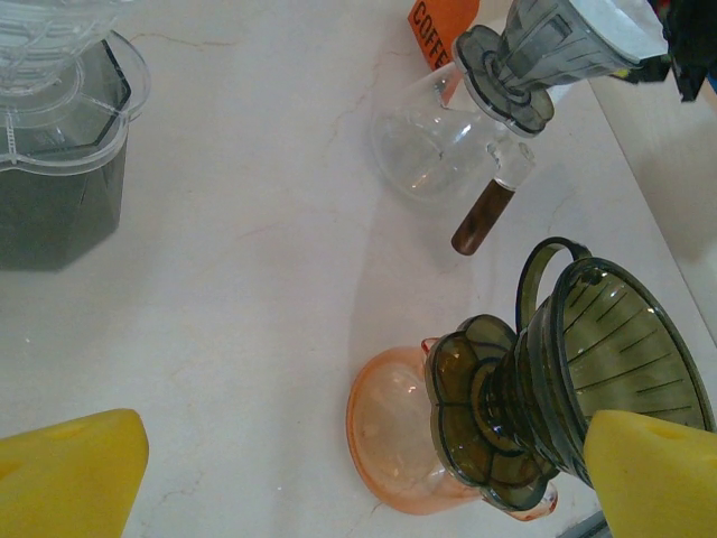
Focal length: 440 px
Is the brown handle left or right of the gripper, and by how much? Reply in plain English.
Looks like 9.2 cm to the right.
Depth of the brown handle from the viewer? Reply in plain English.
The brown handle sits about 33.3 cm away.
The orange carafe — how far ahead of the fingertips along the approach axis? Reply in plain English.
It's 14.5 cm.
to reach the orange carafe do the jaws go right?
Yes
